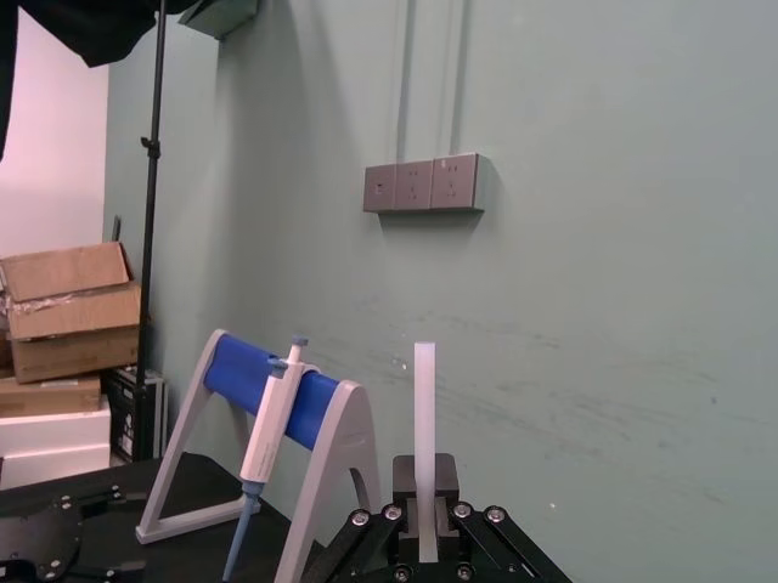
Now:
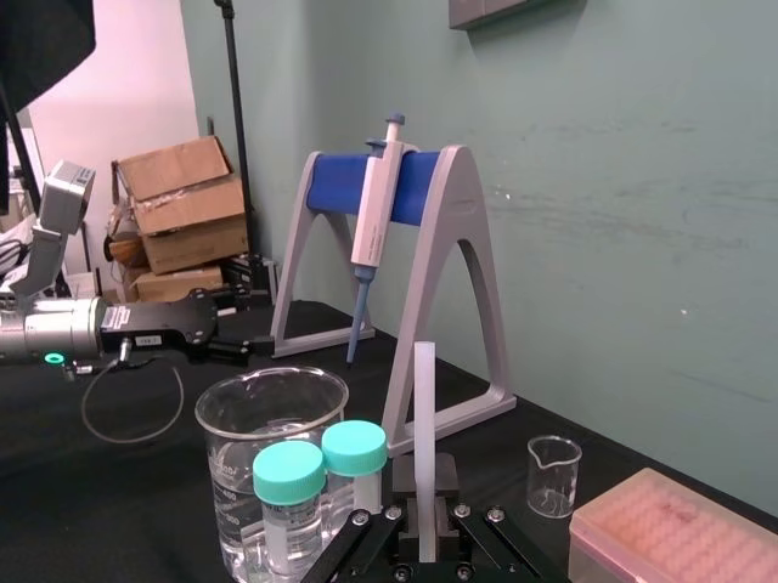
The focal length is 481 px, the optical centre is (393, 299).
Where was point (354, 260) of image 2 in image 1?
[243, 475]
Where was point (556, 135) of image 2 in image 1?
[449, 323]
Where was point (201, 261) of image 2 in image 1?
[78, 371]
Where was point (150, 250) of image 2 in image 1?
[18, 356]
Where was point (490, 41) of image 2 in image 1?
[398, 228]
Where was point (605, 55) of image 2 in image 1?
[492, 268]
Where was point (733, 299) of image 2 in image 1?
[592, 501]
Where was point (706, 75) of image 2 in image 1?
[568, 306]
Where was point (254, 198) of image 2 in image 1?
[153, 307]
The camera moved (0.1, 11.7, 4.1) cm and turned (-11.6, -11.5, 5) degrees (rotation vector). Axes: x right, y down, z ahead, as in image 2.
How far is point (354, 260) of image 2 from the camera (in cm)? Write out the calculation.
Same point in image 1: (243, 475)
Lens distortion: small
Corrected for the turn = (243, 475) rotated by (11.6, 11.5, -5) degrees = (359, 374)
Disparity in y = 374 − 260 = 114 px
Pixels from centre = 374 − 299 = 75 px
Depth = (focal length × move down − pixels from centre × move ahead) ÷ disparity = (481 × 11.7 − 75 × 4.1) ÷ 114 = (5627.7 − 307.5) ÷ 114 = 5320.2 ÷ 114 = 46.7 cm
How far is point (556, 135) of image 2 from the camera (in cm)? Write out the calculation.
Same point in image 1: (449, 323)
Lens distortion: small
Corrected for the turn = (449, 323) rotated by (11.6, 11.5, -5) degrees = (550, 214)
Disparity in y = 214 − 135 = 79 px
Pixels from centre = 214 − 299 = -85 px
Depth = (focal length × move down − pixels from centre × move ahead) ÷ disparity = (481 × 11.7 − (-85) × 4.1) ÷ 79 = (5627.7 − (-348.5)) ÷ 79 = 5976.2 ÷ 79 = 75.6 cm
